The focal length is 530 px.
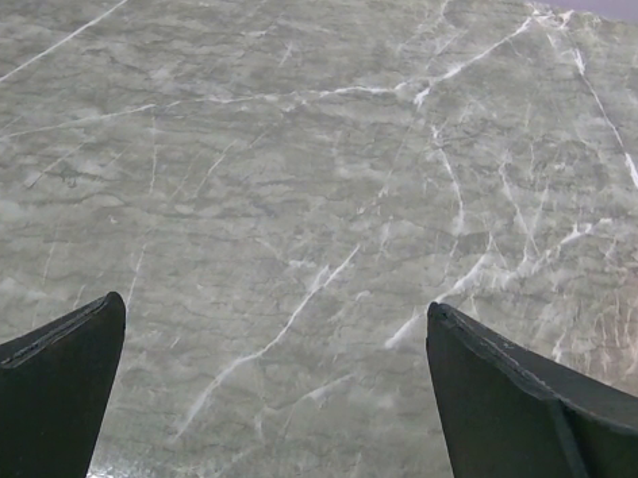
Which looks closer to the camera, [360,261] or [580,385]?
[580,385]

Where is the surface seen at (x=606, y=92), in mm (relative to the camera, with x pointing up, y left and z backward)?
(106, -208, -393)

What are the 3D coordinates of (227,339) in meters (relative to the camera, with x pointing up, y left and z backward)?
(-0.046, 0.041, -0.238)

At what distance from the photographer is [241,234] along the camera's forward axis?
0.892ft

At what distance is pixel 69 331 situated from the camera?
0.113 m

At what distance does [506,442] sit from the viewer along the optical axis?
9.4cm

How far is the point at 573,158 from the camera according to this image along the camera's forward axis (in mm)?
345

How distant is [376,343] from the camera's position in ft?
0.814

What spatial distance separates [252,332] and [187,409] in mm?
45

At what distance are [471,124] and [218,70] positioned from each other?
0.168 m

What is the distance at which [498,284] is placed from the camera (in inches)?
10.98

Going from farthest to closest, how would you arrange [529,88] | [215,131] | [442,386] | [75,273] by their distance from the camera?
[529,88] > [215,131] > [75,273] > [442,386]

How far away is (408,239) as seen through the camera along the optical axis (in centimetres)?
28.7

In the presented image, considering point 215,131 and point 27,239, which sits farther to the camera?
point 215,131

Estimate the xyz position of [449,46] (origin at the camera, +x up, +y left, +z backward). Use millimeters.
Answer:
(142, -96, -396)

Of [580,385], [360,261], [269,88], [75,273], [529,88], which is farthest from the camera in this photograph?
[529,88]

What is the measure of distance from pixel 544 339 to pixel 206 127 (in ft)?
0.711

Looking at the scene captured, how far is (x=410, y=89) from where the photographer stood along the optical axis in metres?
0.359

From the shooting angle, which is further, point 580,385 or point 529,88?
point 529,88

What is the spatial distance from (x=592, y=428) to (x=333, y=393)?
6.73 inches

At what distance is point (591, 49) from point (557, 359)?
0.280 m

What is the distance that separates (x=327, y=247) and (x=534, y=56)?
249 millimetres

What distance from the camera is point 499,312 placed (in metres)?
0.269
